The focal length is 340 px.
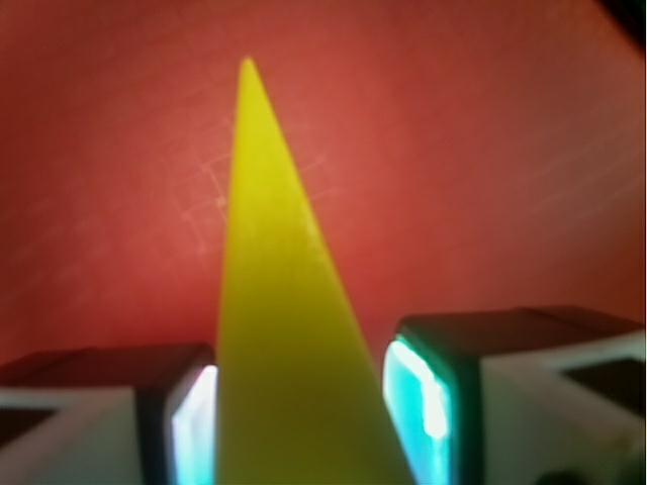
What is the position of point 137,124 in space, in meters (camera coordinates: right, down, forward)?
(-0.043, -0.031, 0.083)

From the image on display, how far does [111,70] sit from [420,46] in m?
0.083

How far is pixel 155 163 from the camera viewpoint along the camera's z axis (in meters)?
0.082

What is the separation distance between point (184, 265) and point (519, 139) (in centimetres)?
9.7

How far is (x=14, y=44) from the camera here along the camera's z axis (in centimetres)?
7.9

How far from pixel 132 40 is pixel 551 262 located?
0.130 m

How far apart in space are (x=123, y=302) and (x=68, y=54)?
67mm

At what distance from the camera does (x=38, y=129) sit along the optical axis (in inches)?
3.15

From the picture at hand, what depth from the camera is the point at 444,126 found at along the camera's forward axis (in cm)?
9.0

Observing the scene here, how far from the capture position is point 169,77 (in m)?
0.084

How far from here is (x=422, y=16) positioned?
0.295 feet

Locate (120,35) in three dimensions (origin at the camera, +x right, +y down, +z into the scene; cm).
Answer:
(-4.9, -5.6, 8.2)

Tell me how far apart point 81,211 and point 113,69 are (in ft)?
0.124

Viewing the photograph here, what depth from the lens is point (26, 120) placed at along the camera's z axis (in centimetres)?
8.0

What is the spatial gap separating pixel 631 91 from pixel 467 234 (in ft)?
0.267

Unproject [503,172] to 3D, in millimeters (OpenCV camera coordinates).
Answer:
(56, -21, 92)

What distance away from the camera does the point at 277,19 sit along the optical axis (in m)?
0.086

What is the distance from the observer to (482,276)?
90mm
